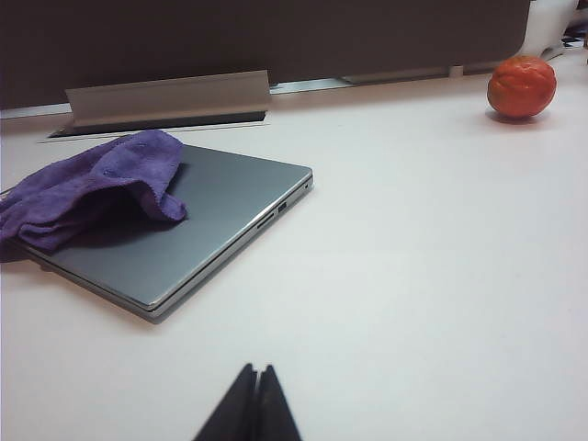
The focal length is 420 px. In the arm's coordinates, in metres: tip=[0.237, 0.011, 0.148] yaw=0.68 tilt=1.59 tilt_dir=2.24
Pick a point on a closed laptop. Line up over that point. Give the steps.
Closed laptop: at (211, 231)
Going straight down, the gripper lands: below the image
Error right in the image ≈ -0.084 m
Error up in the image ≈ 0.245 m
Image right, in the arm's axes = (cos(yaw), sin(yaw)) = (cos(0.68), sin(0.68)) = (0.778, 0.629)
Image up, in the arm's axes = (-sin(yaw), cos(yaw)) = (-0.629, 0.778)
Move = error right × image right + error up × image up = -0.084 × (0.778, 0.629) + 0.245 × (-0.629, 0.778) = (-0.219, 0.138) m
Target = tip + move = (0.237, 0.011) + (-0.219, 0.138) = (0.018, 0.149) m
Length of the move = √((-0.219)² + 0.138²) = 0.259 m
Already lined up (within 0.02 m)? 0.259 ≥ 0.02, so no
